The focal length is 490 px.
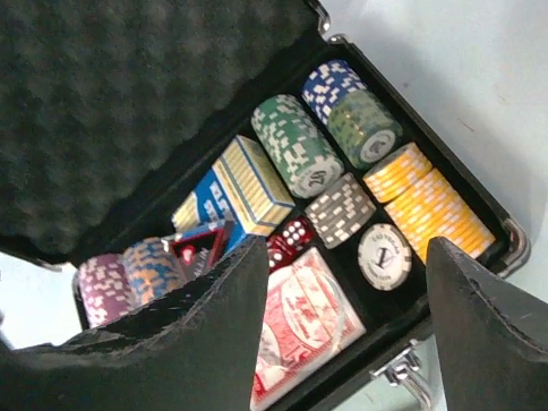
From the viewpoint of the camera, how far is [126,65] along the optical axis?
0.34m

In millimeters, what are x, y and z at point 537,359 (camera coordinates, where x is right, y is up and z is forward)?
(33, -19, 57)

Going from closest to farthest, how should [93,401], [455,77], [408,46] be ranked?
1. [93,401]
2. [455,77]
3. [408,46]

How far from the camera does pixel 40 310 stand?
49.6 centimetres

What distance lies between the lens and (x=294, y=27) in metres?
0.35

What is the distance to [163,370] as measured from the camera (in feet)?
0.23

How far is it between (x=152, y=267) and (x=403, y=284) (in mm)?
183

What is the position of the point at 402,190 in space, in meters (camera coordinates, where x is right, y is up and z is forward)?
(0.075, 0.009, 0.276)

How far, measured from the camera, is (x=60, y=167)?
376 millimetres

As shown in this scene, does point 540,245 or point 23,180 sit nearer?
point 540,245

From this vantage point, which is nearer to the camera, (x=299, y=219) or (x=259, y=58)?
(x=299, y=219)

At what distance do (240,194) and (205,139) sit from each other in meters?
0.06

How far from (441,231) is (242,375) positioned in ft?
0.55

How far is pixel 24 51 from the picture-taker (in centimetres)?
31.7

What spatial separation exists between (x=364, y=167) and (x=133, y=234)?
0.634 feet

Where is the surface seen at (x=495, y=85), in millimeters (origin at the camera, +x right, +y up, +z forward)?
(147, 80, 303)

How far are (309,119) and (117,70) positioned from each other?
0.432 feet

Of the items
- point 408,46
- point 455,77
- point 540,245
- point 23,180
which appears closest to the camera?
point 540,245

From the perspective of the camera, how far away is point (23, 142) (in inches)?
14.02

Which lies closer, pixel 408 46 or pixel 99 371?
pixel 99 371

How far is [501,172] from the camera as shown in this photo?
28.5 cm

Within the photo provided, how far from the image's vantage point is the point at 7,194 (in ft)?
1.25

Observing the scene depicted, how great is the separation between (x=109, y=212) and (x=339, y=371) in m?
0.24
